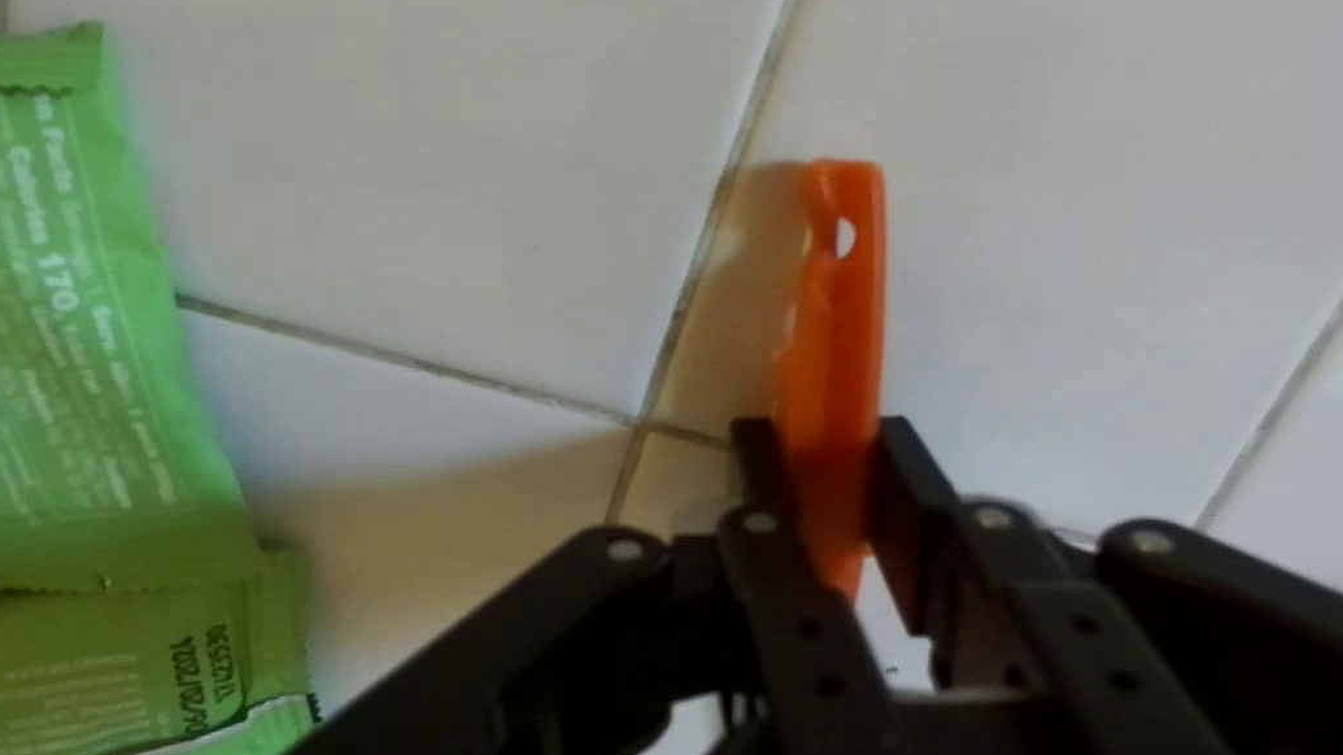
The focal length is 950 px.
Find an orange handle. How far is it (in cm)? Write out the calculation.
Pixel: (829, 363)
Edges: (776, 376), (880, 381)
Apparent size = √((880 − 776)² + (381 − 376)²) = 104 px
Physical size ≈ 1.7 cm
Distance from the camera = focal length × physical size ÷ apparent size = 950 × 1.7 ÷ 104 = 15.5 cm
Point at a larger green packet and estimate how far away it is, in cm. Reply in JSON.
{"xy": [27, 474], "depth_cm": 15.8}
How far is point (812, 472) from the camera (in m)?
0.160
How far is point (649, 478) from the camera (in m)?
0.184
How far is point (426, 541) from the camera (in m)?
0.190
